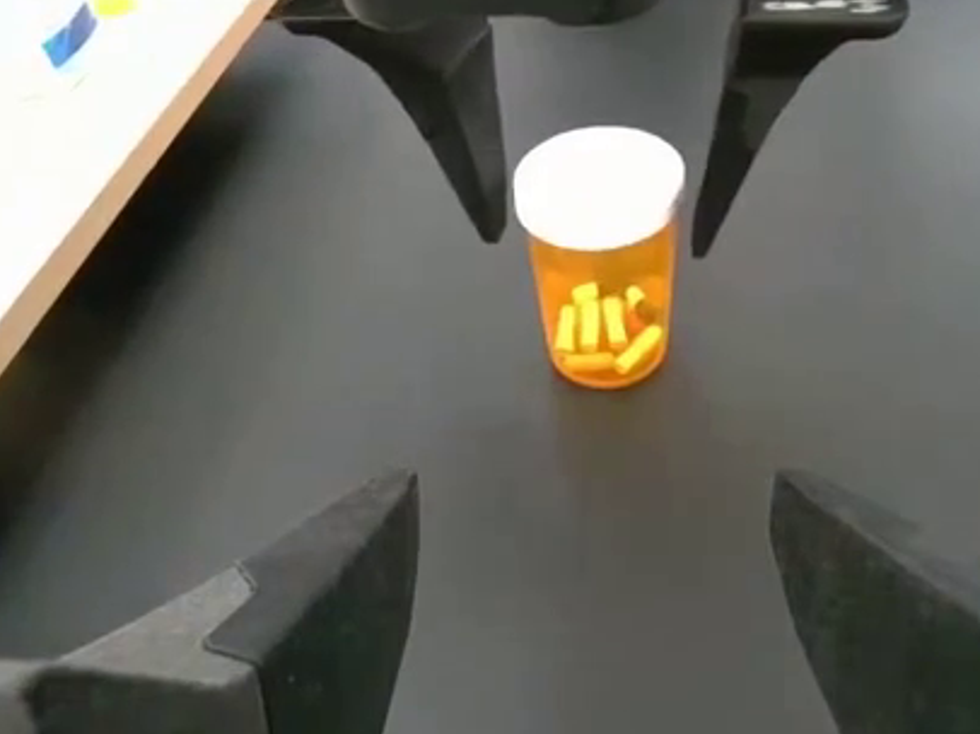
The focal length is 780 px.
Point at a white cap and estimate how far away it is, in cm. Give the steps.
Position in the image: (602, 177)
Endpoints: (512, 188), (681, 188)
Span in the image = 681 − 512 = 169 px
True span ≈ 4.4 cm
Distance from the camera = focal length × true span ÷ span in the image = 780 × 4.4 ÷ 169 = 20.3 cm
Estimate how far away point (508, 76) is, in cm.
37.2
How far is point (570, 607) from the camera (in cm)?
20.0
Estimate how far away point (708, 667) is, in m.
0.187
